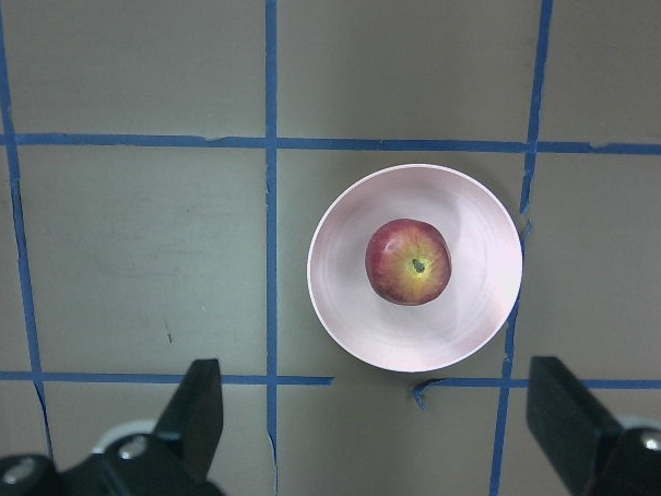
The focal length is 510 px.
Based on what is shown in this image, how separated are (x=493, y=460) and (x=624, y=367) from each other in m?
0.166

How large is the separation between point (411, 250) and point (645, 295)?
0.262 m

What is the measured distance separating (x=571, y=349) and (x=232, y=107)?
406mm

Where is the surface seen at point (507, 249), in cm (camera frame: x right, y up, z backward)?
(16.2, -0.1, -46.6)

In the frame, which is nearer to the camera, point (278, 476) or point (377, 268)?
point (377, 268)

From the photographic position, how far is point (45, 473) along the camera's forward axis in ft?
0.308

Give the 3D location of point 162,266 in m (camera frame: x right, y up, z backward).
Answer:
(-0.161, -0.017, -0.493)

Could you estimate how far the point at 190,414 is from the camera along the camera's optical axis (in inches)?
4.57

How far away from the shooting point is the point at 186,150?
0.468m

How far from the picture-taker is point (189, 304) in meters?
0.501

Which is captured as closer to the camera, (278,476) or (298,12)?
(298,12)

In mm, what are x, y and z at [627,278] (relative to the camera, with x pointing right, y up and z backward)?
(290, -29, -495)

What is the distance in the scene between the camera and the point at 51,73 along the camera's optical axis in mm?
454

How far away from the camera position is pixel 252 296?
1.639 feet

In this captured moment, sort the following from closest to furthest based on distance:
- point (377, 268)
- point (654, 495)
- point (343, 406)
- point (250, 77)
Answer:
point (654, 495) < point (377, 268) < point (250, 77) < point (343, 406)

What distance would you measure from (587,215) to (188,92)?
1.266 ft

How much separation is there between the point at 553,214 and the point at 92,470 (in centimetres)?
46.7

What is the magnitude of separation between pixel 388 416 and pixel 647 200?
1.078 ft

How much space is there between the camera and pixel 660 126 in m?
0.462

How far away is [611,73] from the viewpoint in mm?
451

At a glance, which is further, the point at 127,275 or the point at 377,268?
the point at 127,275

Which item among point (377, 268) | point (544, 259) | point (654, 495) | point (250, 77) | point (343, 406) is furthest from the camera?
point (343, 406)

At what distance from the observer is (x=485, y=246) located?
479 millimetres
